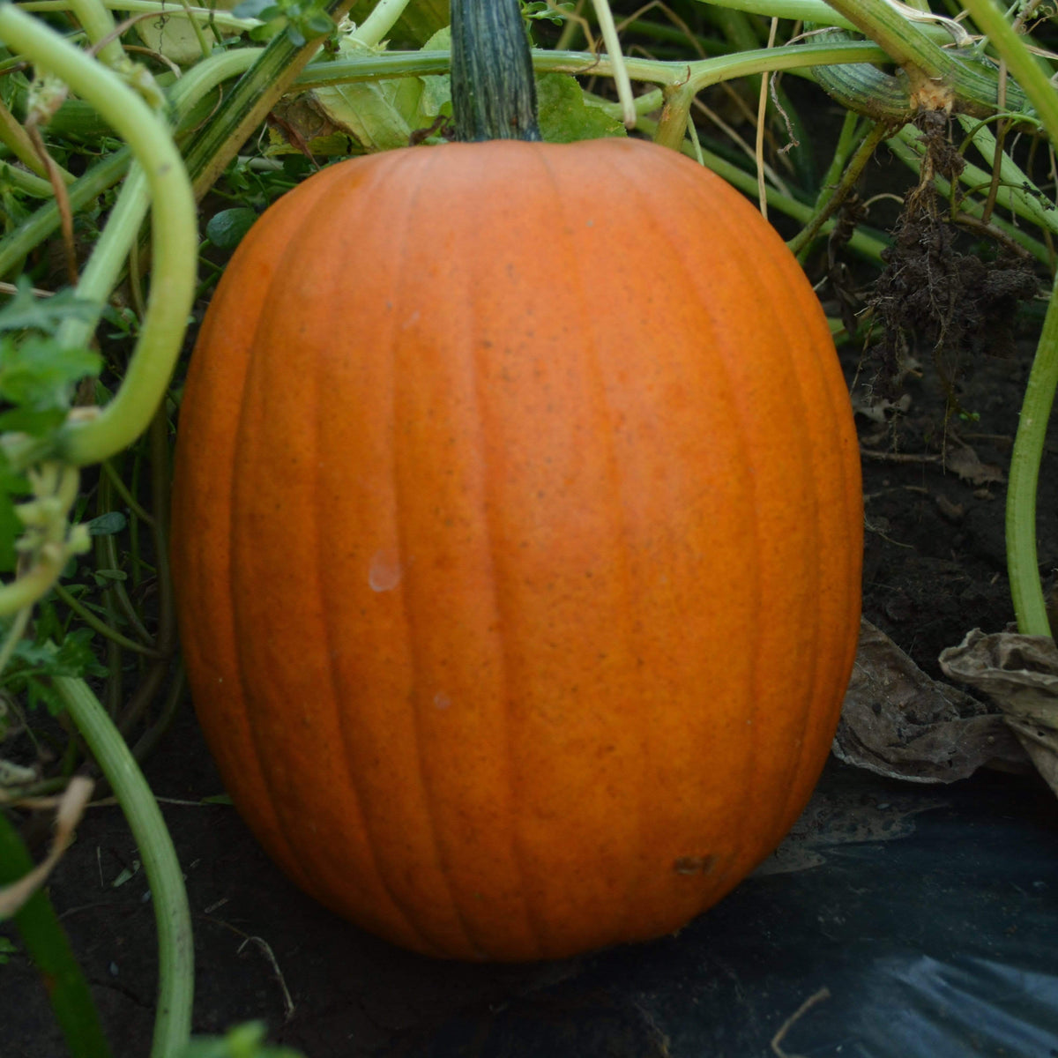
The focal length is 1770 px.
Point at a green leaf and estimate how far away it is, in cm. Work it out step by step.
Pixel: (385, 101)
Edge pixels: (327, 116), (448, 86)
Apparent size = √((448 - 327)² + (116 - 86)²) = 125 px
Actual size ≈ 5.4 cm
Distance = focal length · actual size / apparent size = 1770 · 5.4 / 125 = 76.5 cm
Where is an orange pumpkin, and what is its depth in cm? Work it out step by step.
Pixel: (515, 540)
Edge pixels: (509, 146), (522, 958)
Apparent size = √((522 - 509)² + (958 - 146)²) = 812 px
Actual size ≈ 29.4 cm
Distance = focal length · actual size / apparent size = 1770 · 29.4 / 812 = 64.1 cm
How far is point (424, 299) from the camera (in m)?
0.625
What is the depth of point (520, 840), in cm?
64.3
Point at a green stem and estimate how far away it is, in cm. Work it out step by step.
Pixel: (840, 187)
Edge pixels: (794, 253), (883, 122)
Apparent size = √((883 - 794)² + (253 - 122)²) = 158 px
Actual size ≈ 7.3 cm
Distance = focal length · actual size / apparent size = 1770 · 7.3 / 158 = 81.8 cm
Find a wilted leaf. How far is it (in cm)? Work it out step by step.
Pixel: (914, 720)
Edge pixels: (848, 684), (1022, 763)
Apparent size = √((1022 - 848)² + (763 - 684)²) = 191 px
Actual size ≈ 8.4 cm
Distance = focal length · actual size / apparent size = 1770 · 8.4 / 191 = 77.8 cm
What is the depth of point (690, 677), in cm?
63.9
